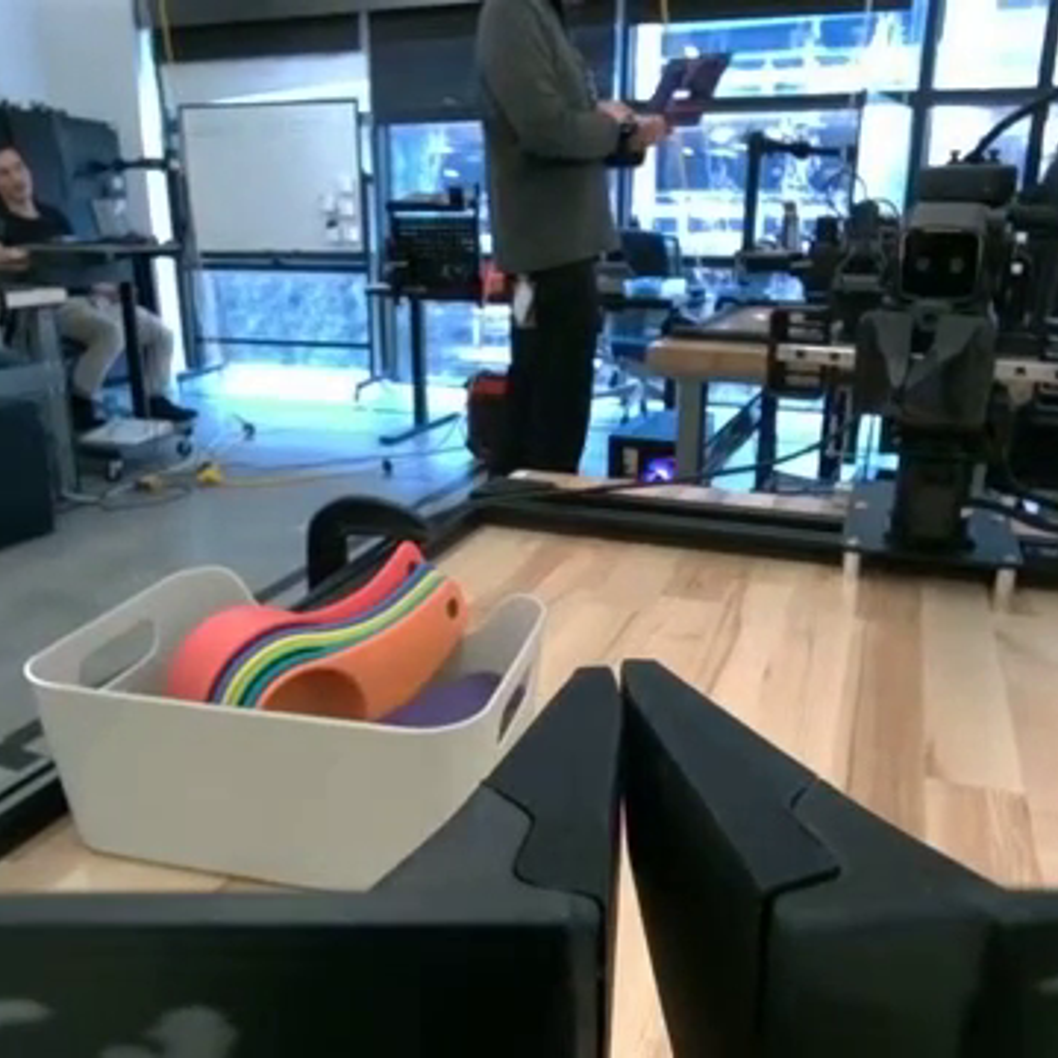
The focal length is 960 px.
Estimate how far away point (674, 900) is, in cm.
8.0
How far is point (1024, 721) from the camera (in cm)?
50.7
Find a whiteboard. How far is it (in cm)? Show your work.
Pixel: (268, 151)
Edge pixels: (269, 105), (274, 255)
Apparent size = √((274 - 269)² + (255 - 105)²) = 150 px
Actual size ≈ 77.8 cm
Depth = focal length × actual size / apparent size = 960 × 77.8 / 150 = 497.9 cm
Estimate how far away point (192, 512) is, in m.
3.84
